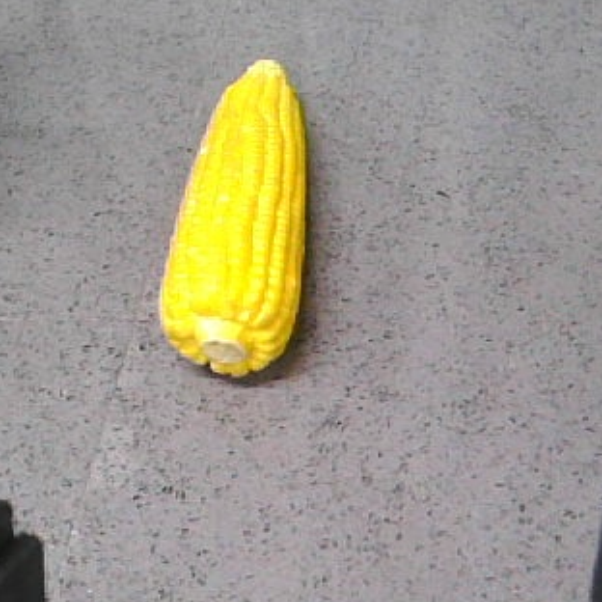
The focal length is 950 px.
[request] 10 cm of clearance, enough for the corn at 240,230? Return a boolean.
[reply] True
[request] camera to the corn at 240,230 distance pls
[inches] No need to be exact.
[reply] 14 in
